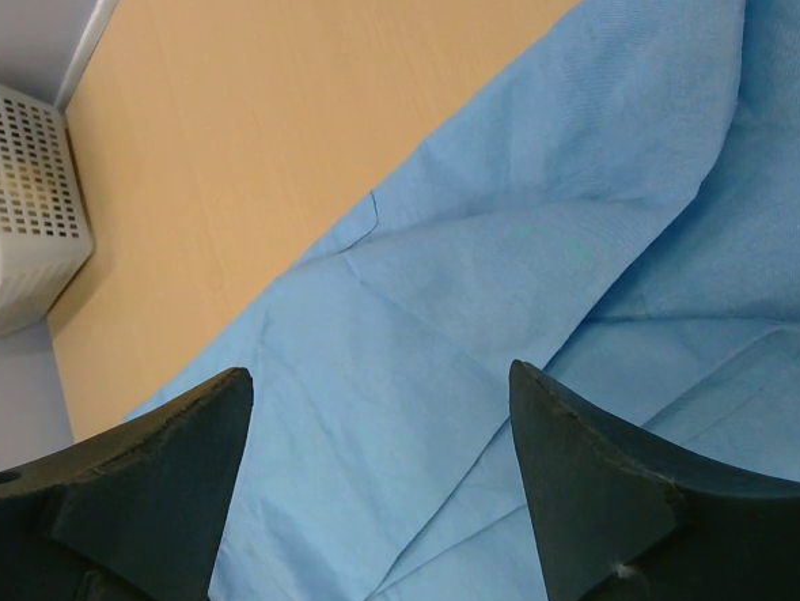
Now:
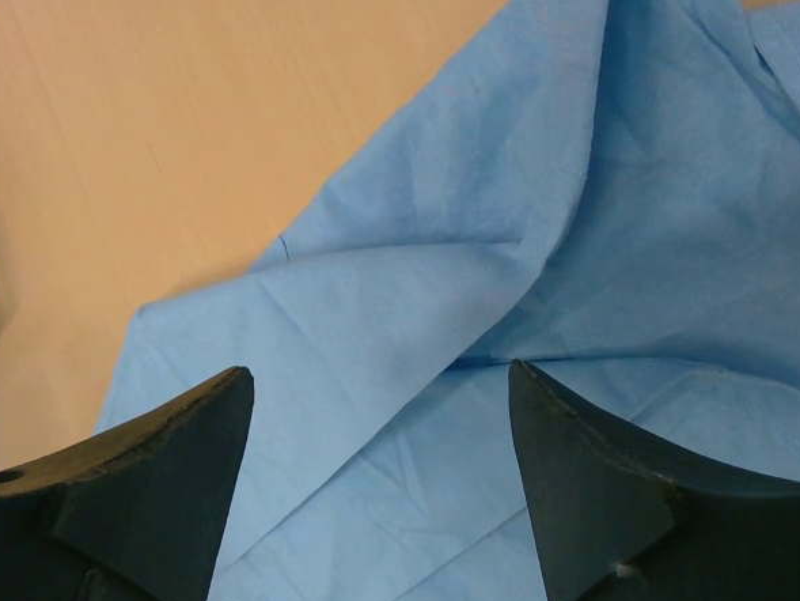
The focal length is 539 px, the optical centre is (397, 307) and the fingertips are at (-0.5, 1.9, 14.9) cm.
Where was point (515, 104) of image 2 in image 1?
[632, 50]
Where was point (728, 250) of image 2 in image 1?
out of view
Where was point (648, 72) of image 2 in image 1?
[764, 31]
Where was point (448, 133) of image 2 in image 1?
[558, 82]
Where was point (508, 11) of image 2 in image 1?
out of view
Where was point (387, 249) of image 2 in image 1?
[479, 202]
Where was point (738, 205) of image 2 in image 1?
out of view
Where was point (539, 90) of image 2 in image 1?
[662, 33]
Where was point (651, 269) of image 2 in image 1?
[745, 233]
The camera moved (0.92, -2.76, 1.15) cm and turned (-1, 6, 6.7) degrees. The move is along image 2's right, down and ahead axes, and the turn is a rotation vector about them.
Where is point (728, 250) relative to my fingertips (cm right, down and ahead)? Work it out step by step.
In image 1: out of view, so can't triangulate
Depth: about 16.2 cm
Right of the camera: about 10.1 cm
Down from the camera: about -1.7 cm
From the fingertips = (right, down, depth) - fingertips = (10.1, -1.7, 16.2) - (-0.5, 1.9, 14.9) = (10.6, -3.6, 1.3) cm
Is that point where the fingertips would close? no
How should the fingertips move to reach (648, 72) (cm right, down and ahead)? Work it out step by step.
In image 1: (764, 31)
Lens distortion: small
With the camera's turn undone = (764, 31) rotated by (1, -6, -6.7) degrees = (657, 0)
Parallax in y = 0 - 72 = -72 px
Pixels from centre = 0 - 307 = -307 px
Depth = (focal length * move down - pixels from centre * move ahead) / parallax = (539 * (-2.76) - (-307) * 1.15) / (-72) = (-1487.64 - (-353.05)) / (-72) = -1134.59 / (-72) = 15.8 cm
Right of the camera = (x - centre x) * depth / focal length = (648 - 397) * 15.8 / 539 = 7.4 cm
Down from the camera = (y - centre y) * depth / focal length = (72 - 307) * 15.8 / 539 = -6.9 cm
From the fingertips = (right, down, depth) - fingertips = (7.4, -6.9, 15.8) - (-0.5, 1.9, 14.9) = (7.9, -8.8, 0.9) cm
Is that point where the fingertips would close? no
